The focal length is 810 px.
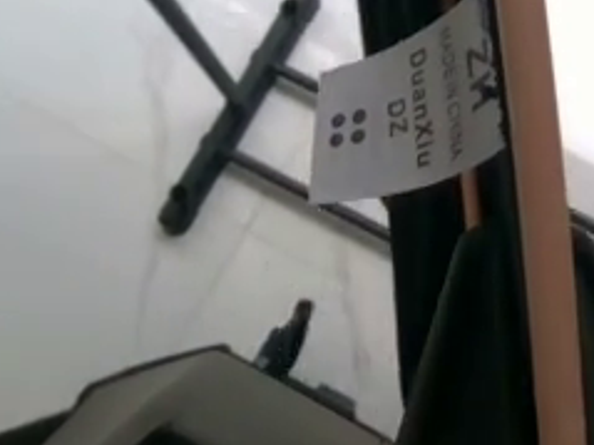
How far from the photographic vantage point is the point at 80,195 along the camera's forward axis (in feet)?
4.005

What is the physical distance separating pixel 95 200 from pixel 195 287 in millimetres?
190

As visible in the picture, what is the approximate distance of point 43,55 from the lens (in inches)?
49.89

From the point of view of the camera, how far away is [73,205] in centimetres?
122.0

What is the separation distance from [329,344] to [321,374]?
1.65 inches

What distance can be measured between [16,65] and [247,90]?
351mm

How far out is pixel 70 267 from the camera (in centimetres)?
120.5

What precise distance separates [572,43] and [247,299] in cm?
58.7

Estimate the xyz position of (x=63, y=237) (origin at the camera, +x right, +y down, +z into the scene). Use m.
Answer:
(-0.318, 0.022, 1.214)

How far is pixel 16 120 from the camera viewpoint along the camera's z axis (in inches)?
49.50

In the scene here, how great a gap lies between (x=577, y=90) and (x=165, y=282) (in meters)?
0.640

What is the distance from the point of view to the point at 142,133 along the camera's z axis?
1.220 meters

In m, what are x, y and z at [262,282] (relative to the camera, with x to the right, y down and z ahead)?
(-0.043, 0.083, 1.153)

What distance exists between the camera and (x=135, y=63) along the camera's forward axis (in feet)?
4.069

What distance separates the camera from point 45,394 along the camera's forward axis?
1.178 m

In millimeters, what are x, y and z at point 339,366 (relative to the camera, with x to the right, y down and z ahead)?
(61, 198, 1114)

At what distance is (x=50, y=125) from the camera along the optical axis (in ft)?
4.091

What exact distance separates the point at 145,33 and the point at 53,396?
1.734 feet
